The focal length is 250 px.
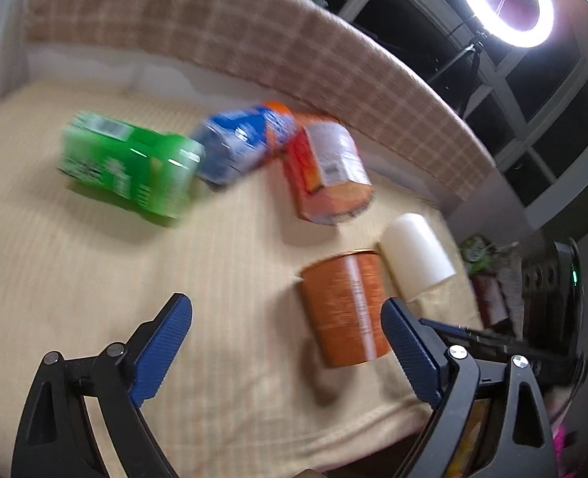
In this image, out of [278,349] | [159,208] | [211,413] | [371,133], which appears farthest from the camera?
[371,133]

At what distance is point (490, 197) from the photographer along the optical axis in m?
0.583

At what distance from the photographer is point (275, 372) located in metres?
0.178

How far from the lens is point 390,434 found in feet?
0.628

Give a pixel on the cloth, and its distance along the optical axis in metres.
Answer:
(76, 298), 0.124 metres

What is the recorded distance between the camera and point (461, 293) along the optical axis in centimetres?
41.7

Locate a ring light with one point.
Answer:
(506, 5)

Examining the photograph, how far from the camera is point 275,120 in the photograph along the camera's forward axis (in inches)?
9.96

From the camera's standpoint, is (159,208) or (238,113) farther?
(238,113)

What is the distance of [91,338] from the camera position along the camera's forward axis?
119 mm

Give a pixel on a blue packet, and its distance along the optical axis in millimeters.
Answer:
(241,141), 208 millimeters

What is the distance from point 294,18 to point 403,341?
326 millimetres

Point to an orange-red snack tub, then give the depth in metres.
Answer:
[324,170], 0.241 metres

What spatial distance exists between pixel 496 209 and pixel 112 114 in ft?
3.220

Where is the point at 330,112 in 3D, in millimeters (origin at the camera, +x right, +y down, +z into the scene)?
(55, -186, 341)

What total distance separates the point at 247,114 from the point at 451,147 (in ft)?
1.341

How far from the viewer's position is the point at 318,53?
0.851ft

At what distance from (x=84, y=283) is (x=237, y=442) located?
6.12 inches

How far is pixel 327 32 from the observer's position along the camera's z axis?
0.765ft

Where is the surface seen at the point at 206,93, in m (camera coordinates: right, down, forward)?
(-0.116, -0.197, 0.289)

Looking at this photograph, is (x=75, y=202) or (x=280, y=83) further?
(x=280, y=83)

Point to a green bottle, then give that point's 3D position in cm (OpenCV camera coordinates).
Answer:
(130, 166), at (-11.3, -5.0, 14.5)
